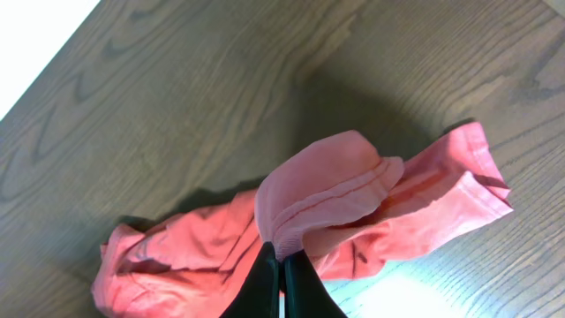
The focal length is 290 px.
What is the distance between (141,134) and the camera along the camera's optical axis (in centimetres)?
45.7

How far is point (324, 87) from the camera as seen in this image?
15.56 inches

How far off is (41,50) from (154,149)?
0.254 meters

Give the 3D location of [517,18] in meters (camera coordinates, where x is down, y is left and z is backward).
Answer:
(-0.168, -0.289, -0.344)

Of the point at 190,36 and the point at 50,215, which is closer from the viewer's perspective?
the point at 190,36

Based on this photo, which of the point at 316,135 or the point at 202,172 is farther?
the point at 202,172

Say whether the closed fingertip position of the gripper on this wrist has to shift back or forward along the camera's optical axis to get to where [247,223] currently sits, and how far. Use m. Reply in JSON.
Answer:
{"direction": "forward", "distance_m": 0.302}

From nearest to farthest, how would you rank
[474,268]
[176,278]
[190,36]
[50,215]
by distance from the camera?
[474,268] → [176,278] → [190,36] → [50,215]

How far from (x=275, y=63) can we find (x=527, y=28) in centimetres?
31.2

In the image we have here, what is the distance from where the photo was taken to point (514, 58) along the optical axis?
1.132 feet

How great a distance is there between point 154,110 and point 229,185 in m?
0.172

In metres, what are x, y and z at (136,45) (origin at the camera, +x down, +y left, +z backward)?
(-0.182, 0.232, -0.460)

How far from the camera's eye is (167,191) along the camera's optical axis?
447 millimetres

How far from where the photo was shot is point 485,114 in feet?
1.154

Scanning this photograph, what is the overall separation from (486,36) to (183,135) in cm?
43.2

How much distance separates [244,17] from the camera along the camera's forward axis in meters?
0.421

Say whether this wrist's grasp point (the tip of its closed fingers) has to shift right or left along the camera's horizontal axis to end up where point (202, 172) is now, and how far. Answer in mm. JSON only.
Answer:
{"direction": "left", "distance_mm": 117}

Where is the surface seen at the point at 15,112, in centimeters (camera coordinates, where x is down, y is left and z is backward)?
(-8.1, 47.7, -51.2)

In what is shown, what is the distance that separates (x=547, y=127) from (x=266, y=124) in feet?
1.138

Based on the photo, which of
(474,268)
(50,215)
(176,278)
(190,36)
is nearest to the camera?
(474,268)

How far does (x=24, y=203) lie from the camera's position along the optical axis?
50.8 cm

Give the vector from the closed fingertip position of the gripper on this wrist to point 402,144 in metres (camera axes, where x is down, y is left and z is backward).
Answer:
(-0.052, -0.160, -0.278)

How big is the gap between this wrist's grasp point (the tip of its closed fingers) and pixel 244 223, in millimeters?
311

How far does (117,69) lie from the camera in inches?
18.40

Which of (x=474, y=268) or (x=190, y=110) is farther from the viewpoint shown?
(x=190, y=110)

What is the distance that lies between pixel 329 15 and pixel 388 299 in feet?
1.280

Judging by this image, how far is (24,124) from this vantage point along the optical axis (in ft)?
1.666
